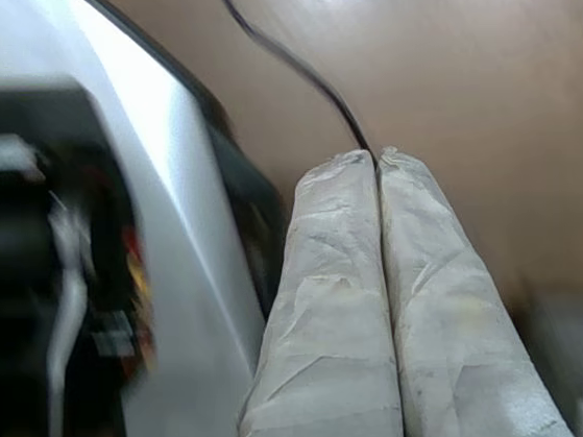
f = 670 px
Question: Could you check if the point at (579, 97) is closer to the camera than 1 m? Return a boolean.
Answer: true

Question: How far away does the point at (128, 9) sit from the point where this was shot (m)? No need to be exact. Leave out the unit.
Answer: 0.83

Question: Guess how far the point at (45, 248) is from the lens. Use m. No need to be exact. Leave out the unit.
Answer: 0.70

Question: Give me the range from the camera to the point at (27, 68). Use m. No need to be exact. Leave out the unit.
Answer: 0.61

